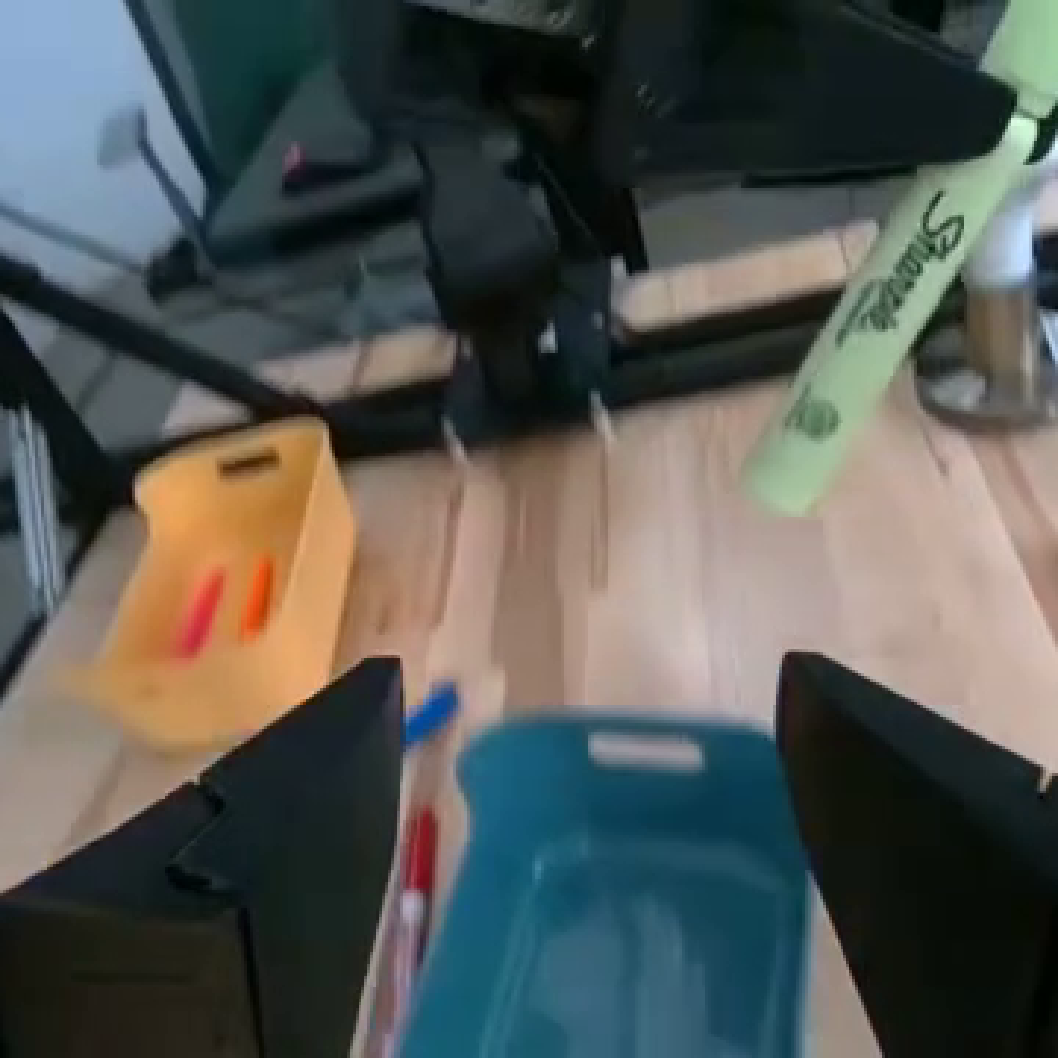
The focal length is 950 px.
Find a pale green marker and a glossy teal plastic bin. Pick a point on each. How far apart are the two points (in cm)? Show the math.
Pale green marker: at (809, 439), depth ≈ 20.8 cm
Glossy teal plastic bin: at (621, 941), depth ≈ 39.1 cm
Gap in the image plane ≈ 19.1 cm
Depth gap = 39.1 - 20.8 = 18.3 cm
Straight-line distance = sqrt(gap in the image plane^2 + depth gap^2) = sqrt(19.1^2 + 18.3^2) = 26.5 cm
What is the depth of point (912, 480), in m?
0.539
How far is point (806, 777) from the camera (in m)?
0.096
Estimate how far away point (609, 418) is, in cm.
67.0
